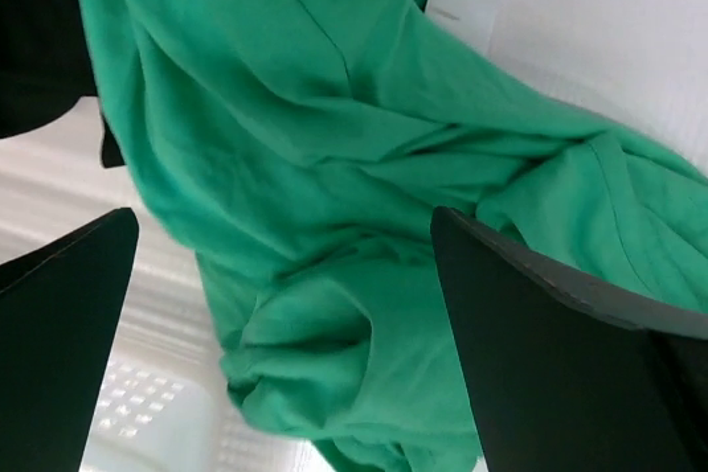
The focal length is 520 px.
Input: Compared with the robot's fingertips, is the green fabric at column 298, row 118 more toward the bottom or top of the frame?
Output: Top.
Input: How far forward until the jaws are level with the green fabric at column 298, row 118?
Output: 40 mm.
